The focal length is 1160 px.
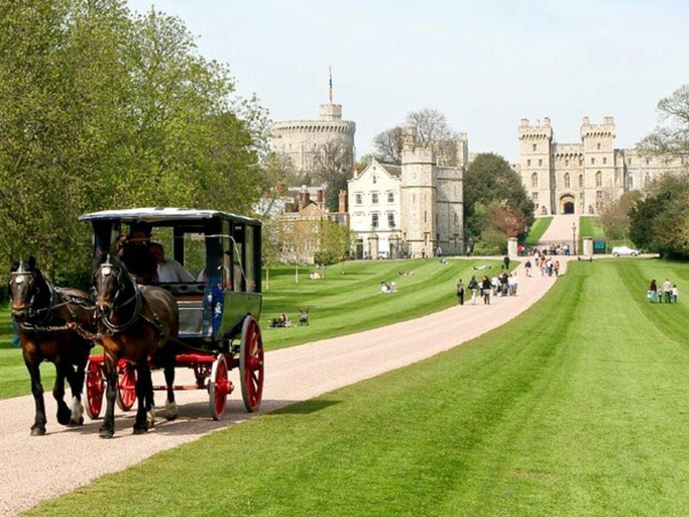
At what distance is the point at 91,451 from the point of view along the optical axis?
13.1m

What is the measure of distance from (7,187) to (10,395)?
19.3 meters

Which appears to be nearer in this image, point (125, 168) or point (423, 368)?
point (423, 368)

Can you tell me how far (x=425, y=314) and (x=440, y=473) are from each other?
44.4 metres

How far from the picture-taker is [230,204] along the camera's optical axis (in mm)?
60414

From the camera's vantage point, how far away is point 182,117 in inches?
2192

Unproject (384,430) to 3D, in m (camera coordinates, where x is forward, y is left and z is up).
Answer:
(15.19, -0.53, -2.26)

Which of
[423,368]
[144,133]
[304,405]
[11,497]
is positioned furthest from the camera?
[144,133]

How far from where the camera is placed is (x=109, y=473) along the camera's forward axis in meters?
11.6

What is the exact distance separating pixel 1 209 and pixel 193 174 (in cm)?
1808

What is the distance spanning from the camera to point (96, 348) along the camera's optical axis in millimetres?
35197

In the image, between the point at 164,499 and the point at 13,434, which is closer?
the point at 164,499

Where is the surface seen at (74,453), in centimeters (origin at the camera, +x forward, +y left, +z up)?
(1292, 302, -218)

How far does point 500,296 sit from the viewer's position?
72.5m

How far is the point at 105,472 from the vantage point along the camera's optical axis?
11.7 metres

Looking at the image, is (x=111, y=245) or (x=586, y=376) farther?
(x=586, y=376)

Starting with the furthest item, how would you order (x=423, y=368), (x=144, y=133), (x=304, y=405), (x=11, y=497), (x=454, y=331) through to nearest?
(x=144, y=133)
(x=454, y=331)
(x=423, y=368)
(x=304, y=405)
(x=11, y=497)

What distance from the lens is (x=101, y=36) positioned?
159 ft

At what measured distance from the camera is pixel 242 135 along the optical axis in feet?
211

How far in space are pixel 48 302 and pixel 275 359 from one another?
14133 millimetres

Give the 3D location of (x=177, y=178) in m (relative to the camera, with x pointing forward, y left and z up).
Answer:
(52.23, 7.56, 3.62)

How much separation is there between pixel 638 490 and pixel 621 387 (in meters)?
11.2

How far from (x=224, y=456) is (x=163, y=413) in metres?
4.38
